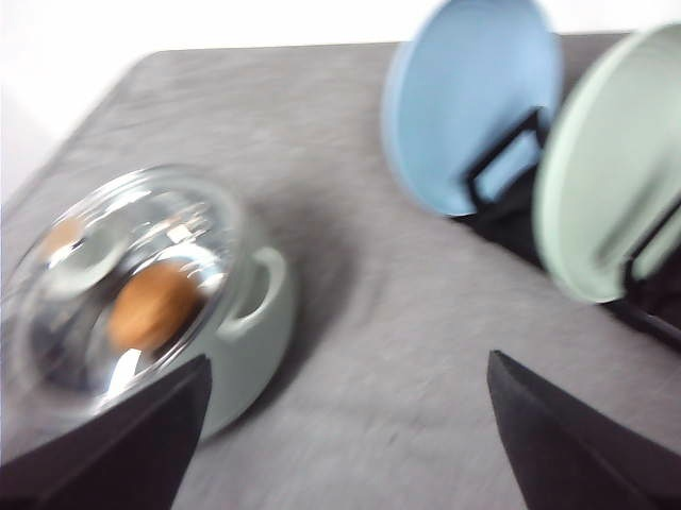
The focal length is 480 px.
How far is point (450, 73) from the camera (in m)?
0.430
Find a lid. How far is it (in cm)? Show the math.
Location: (609, 180)
Edge pixels: (607, 53), (607, 301)
Apparent span = 301 - 53 = 248 px
True span ≈ 18.2 cm
Depth = focal length · true span / apparent span = 480 · 18.2 / 248 = 35.2 cm
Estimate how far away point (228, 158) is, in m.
0.690
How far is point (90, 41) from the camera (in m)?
1.072
